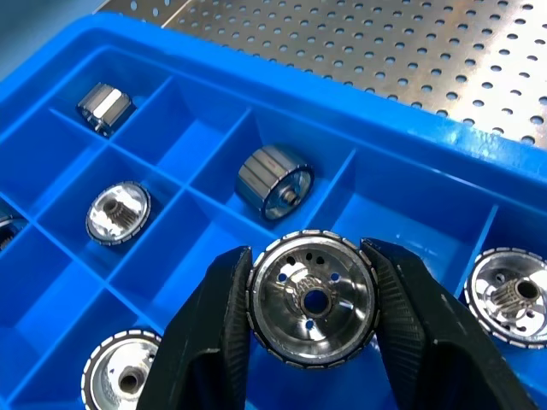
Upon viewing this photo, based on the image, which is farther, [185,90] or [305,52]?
[305,52]

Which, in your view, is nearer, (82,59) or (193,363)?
(193,363)

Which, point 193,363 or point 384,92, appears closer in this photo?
point 193,363

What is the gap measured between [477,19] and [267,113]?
17.1 cm

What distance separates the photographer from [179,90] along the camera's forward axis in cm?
19.9

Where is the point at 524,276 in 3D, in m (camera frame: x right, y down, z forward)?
(0.099, 0.027, 0.133)

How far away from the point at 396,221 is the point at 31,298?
7.80 inches

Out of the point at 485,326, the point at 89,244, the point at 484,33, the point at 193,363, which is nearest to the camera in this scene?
the point at 193,363

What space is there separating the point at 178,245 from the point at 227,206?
3.5cm

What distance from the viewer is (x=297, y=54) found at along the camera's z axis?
0.241 meters

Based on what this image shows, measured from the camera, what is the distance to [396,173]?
14.2 centimetres

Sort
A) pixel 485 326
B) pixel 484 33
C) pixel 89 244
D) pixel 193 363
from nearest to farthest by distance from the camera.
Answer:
pixel 193 363 → pixel 485 326 → pixel 89 244 → pixel 484 33

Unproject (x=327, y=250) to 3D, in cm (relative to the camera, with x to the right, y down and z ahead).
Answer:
(1.5, 1.2, 9.6)

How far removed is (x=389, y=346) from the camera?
0.277ft

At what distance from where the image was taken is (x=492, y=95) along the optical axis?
19.6 centimetres

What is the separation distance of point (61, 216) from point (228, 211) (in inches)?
3.74

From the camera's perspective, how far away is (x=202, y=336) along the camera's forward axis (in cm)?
6.6

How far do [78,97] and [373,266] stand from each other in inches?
7.92

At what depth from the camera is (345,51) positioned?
23.6cm

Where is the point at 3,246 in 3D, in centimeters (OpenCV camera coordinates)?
(-15.2, 2.1, 18.6)

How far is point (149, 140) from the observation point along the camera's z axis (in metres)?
0.199

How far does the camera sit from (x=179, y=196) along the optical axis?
0.523 feet

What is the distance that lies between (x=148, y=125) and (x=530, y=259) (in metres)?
0.195
